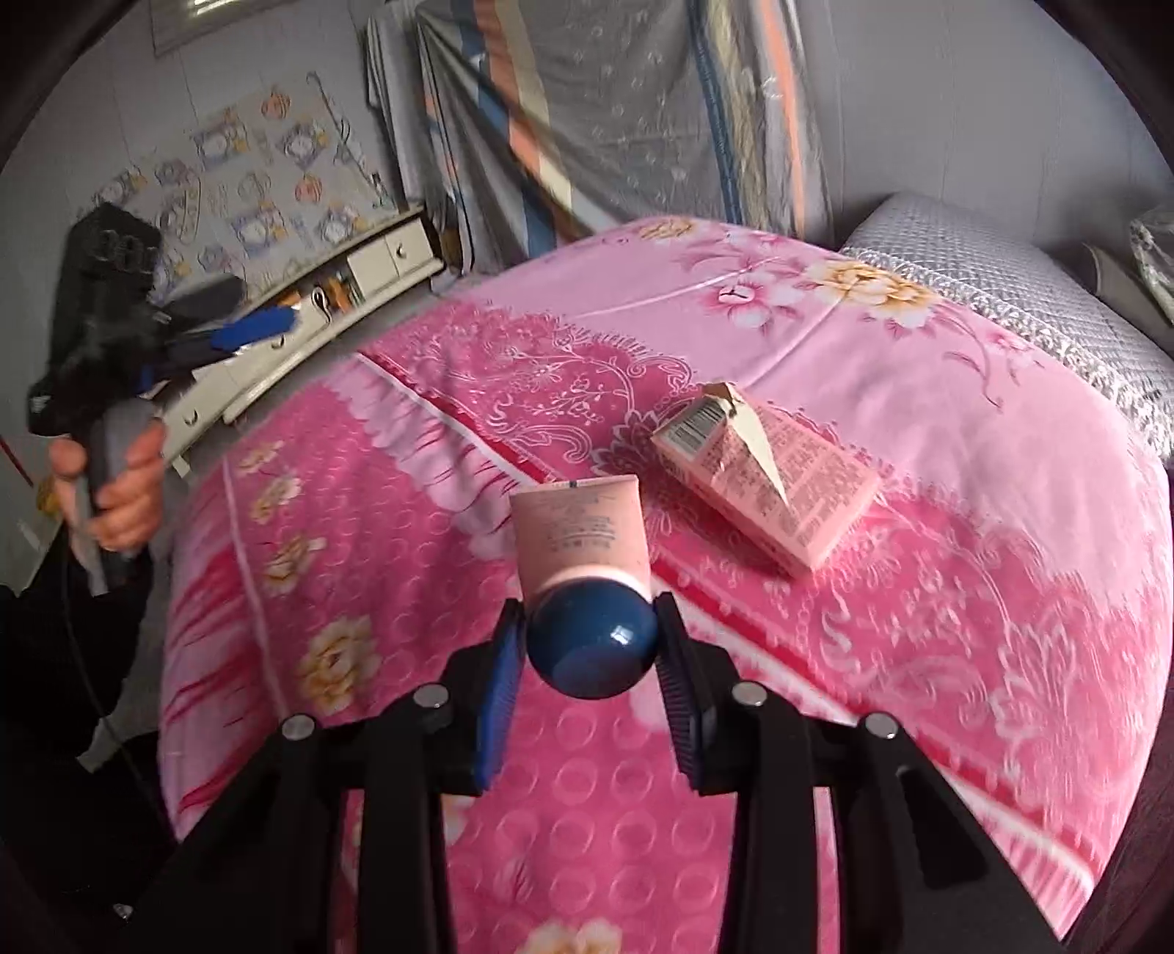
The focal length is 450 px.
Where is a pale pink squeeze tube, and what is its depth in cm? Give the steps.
Position in the image: (577, 528)
Edges: (516, 551), (645, 536)
Span in pixels = √((645 - 516)² + (551 - 536)²) = 130 px
True span ≈ 3.6 cm
Depth = focal length · true span / span in pixels = 450 · 3.6 / 130 = 12.5 cm
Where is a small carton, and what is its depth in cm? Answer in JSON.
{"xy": [784, 485], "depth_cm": 18.1}
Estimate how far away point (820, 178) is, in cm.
101.9
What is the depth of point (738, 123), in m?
0.912
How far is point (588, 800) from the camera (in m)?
0.133
